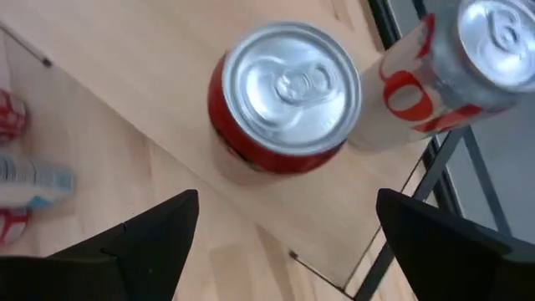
- Reading the image from its right edge, does the silver lid at <313, 114> come later than the silver-and-red can at <13, 129>?
- No.
- Were the silver-and-red can at <13, 129> dragged directly away from the gripper, would it drift right or left in this view?
- Left.
